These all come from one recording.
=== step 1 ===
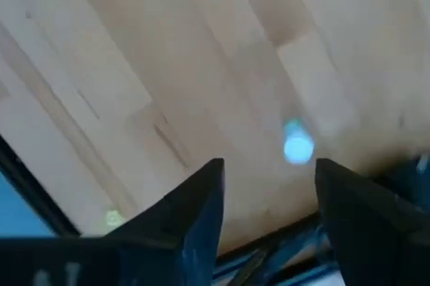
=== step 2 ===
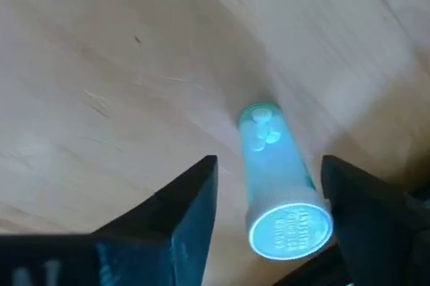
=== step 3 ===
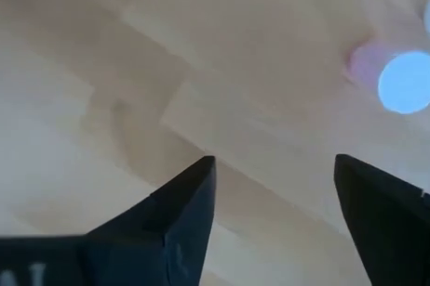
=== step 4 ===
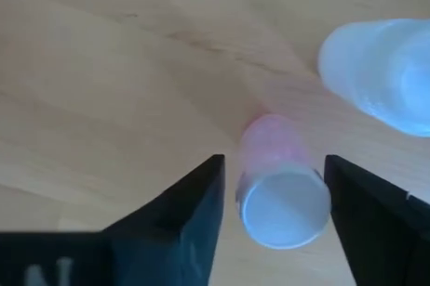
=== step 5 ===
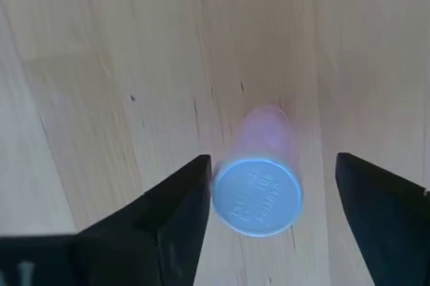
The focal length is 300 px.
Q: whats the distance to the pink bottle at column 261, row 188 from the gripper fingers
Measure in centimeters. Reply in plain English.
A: Close to 2.2 centimetres.
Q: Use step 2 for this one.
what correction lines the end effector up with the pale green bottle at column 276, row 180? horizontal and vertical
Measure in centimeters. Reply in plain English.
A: Roughly 0.1 centimetres left and 0.0 centimetres down.
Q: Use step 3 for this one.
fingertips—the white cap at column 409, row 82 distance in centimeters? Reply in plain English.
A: It measures 7.0 centimetres.
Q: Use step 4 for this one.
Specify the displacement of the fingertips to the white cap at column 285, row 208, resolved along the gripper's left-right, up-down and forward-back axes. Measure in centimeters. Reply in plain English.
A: 0.0 centimetres right, 0.0 centimetres down and 2.3 centimetres back in the hand's frame.
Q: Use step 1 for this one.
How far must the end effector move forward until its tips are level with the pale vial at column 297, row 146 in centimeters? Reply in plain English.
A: 15.9 centimetres ahead.
